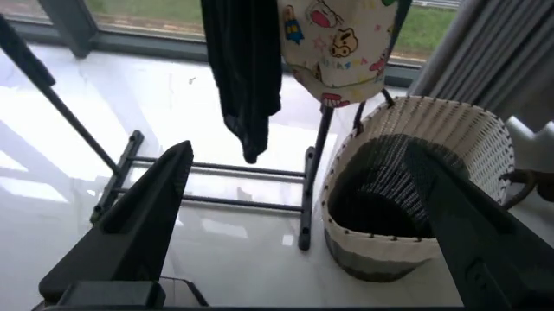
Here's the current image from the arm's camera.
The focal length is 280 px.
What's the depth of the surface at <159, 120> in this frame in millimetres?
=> 1133mm
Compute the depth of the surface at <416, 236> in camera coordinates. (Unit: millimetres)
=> 939mm
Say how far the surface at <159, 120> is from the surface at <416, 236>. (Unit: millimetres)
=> 1053mm
